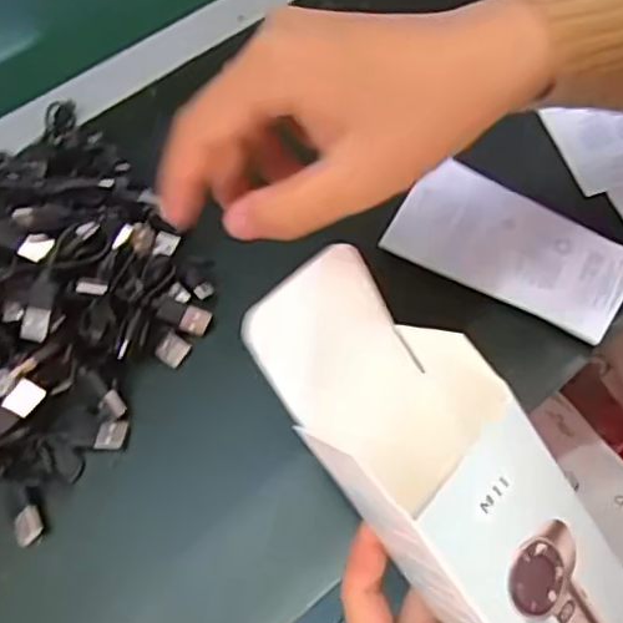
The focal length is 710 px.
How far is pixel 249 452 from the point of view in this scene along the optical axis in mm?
361

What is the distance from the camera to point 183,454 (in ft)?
1.179

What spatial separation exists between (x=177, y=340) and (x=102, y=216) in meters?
0.071

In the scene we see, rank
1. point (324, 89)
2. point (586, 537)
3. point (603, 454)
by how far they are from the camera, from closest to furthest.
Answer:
1. point (324, 89)
2. point (586, 537)
3. point (603, 454)

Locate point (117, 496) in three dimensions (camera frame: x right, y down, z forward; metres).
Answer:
(-0.089, 0.085, 0.352)

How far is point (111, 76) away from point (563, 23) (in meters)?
0.314

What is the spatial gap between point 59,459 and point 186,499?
6.2 cm

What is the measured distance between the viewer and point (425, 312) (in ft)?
1.169

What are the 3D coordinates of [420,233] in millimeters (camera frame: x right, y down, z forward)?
(57, -41, 364)

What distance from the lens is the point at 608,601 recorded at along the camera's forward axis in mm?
272

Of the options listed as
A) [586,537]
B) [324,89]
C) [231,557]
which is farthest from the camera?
[231,557]

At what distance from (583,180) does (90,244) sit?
26.0cm

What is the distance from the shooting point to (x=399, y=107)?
0.734 feet

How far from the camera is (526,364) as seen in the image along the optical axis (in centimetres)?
34.1

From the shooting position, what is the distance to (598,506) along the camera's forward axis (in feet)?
1.440

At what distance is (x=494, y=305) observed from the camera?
0.348 m

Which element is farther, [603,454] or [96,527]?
[603,454]

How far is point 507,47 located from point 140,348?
23.1 centimetres

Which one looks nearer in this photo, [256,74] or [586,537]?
[256,74]

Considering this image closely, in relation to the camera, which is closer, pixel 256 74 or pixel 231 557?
pixel 256 74

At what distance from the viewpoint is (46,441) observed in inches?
14.09

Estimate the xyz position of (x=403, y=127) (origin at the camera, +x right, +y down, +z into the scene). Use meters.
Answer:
(0.030, -0.061, 0.228)

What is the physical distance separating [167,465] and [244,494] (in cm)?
4.0
